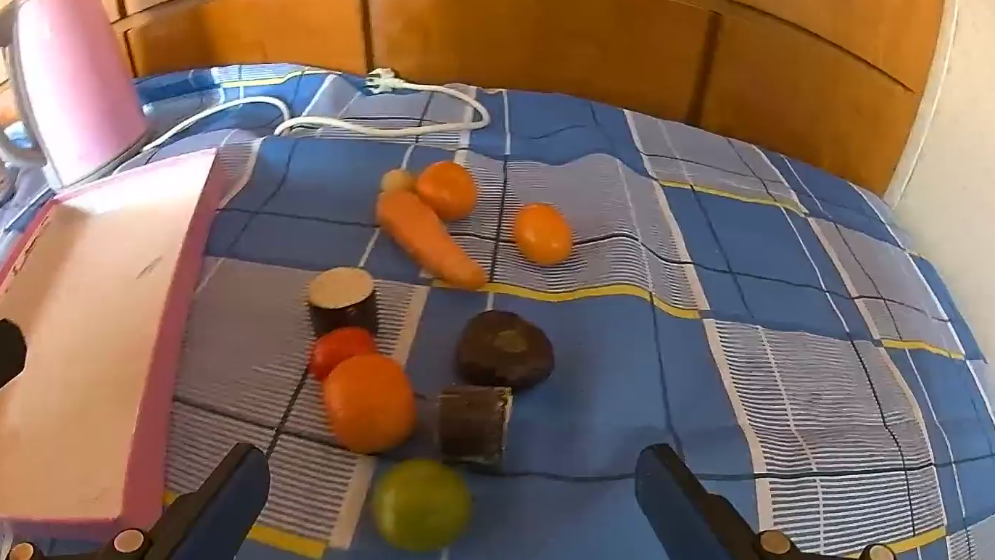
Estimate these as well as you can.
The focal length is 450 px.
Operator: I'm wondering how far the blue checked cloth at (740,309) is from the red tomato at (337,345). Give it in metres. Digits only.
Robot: 0.235
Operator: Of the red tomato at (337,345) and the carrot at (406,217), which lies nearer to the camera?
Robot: red tomato
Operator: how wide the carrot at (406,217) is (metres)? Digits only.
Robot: 0.026
